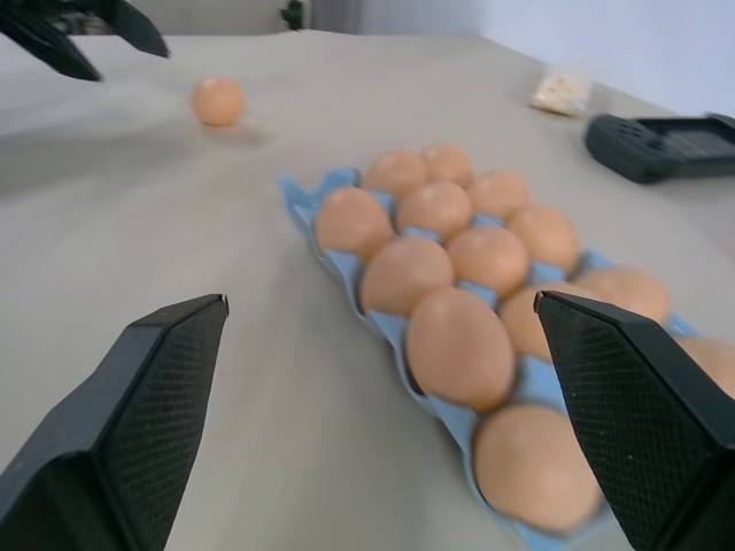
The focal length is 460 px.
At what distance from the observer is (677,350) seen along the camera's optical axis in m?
0.069

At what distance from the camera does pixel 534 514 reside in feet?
0.461

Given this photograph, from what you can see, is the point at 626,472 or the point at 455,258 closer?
the point at 626,472

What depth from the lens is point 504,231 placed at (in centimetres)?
23.1

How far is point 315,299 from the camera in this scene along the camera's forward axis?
0.821 ft

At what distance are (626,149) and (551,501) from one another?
38.9 centimetres

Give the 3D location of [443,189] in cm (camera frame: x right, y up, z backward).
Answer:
(4.7, 4.8, -26.0)

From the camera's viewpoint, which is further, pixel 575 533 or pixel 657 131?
pixel 657 131

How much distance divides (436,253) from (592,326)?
13.7 cm

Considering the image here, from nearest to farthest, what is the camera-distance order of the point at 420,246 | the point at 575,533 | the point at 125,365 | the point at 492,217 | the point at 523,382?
the point at 125,365
the point at 575,533
the point at 523,382
the point at 420,246
the point at 492,217

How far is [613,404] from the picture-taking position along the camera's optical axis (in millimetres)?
74

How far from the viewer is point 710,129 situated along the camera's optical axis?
487 mm

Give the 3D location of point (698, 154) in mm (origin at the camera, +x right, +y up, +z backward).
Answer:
(321, 115, -429)

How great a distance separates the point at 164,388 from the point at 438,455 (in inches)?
5.43

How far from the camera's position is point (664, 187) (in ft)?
1.369

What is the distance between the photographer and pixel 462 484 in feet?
0.560

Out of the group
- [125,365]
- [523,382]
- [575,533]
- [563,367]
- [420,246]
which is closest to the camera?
[125,365]

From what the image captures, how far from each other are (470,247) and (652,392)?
16.2 cm

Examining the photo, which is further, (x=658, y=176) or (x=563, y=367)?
(x=658, y=176)

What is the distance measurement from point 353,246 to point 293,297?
0.045 meters

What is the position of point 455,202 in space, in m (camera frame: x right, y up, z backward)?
(0.052, 0.040, -0.256)

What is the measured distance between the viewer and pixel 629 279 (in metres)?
0.222

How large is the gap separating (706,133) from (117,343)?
0.594 meters
